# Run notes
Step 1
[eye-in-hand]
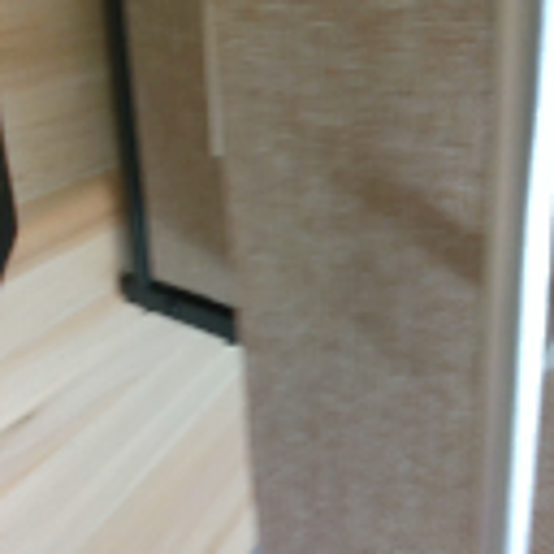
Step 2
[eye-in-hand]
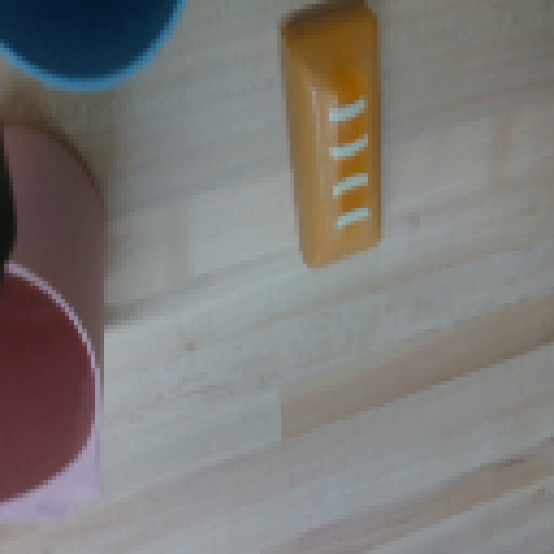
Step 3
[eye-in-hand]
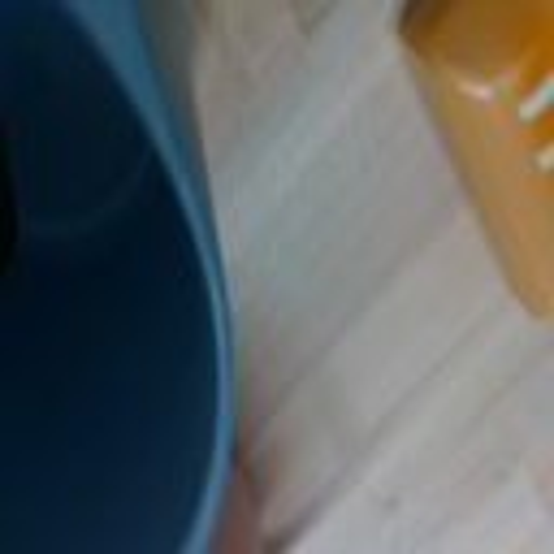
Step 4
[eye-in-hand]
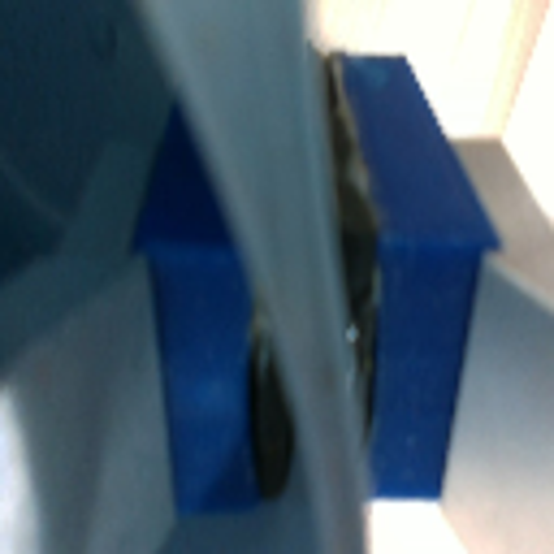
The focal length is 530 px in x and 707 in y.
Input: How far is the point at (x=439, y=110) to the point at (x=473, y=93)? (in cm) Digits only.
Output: 3.4
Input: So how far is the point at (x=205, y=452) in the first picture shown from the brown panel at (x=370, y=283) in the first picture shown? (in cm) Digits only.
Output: 48.8
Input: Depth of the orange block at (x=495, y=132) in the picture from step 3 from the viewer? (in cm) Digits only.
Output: 15.3
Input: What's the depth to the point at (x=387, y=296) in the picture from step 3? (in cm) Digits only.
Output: 19.4
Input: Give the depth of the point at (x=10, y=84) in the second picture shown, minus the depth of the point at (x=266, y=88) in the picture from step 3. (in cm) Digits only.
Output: 9.8
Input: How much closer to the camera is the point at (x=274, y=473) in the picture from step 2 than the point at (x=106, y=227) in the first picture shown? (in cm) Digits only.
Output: 6.0
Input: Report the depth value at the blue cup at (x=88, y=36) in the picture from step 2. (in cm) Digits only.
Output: 20.7
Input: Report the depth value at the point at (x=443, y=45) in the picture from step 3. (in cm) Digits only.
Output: 14.5
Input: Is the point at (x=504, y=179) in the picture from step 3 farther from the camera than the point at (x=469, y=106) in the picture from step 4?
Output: no
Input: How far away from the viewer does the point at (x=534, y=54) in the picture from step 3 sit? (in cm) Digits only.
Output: 14.3
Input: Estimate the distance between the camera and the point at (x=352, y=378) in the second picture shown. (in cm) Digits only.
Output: 37.9
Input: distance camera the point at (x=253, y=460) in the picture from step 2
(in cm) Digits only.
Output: 37.8
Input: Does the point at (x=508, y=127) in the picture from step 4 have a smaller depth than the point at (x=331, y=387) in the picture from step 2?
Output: no
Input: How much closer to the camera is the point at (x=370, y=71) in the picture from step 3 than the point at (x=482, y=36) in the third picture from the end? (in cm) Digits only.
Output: 15.3
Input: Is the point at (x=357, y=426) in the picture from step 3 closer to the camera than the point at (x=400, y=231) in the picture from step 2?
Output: yes
